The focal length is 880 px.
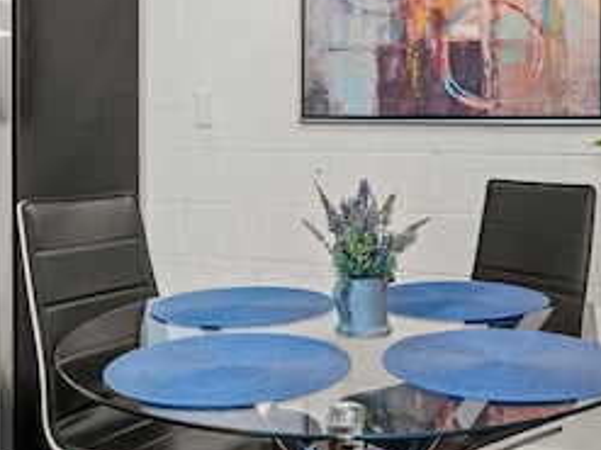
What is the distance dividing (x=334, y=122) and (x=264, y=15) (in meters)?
0.54

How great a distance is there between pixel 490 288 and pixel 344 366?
745 millimetres

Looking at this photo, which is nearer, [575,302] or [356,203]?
[356,203]

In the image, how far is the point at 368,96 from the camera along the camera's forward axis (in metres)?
3.30

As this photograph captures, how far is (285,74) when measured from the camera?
137 inches

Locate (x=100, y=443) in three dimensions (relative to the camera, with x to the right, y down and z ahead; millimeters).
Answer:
(-454, 497, 2104)

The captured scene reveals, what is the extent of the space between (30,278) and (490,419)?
4.22 ft

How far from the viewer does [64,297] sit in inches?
90.4

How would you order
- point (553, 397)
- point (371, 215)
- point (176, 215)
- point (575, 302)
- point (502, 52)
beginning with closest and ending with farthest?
point (553, 397), point (371, 215), point (575, 302), point (502, 52), point (176, 215)

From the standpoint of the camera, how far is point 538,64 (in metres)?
2.98

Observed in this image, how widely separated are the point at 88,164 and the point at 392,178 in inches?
46.3

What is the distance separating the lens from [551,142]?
3011mm

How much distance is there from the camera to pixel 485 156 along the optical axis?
312 centimetres

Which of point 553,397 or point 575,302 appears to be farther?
point 575,302

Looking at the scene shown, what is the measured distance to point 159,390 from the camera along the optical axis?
150 cm

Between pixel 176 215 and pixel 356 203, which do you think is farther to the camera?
pixel 176 215

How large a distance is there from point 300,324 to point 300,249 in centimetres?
156

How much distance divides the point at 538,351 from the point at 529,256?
876 millimetres

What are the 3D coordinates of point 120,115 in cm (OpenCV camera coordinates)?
(-73, -45, 362)

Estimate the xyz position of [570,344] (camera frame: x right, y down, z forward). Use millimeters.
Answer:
(525, 229, 1706)

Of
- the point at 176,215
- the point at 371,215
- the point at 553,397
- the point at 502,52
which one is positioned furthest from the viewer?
the point at 176,215

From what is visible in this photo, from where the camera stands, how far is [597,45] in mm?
2894

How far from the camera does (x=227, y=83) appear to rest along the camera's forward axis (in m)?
3.61
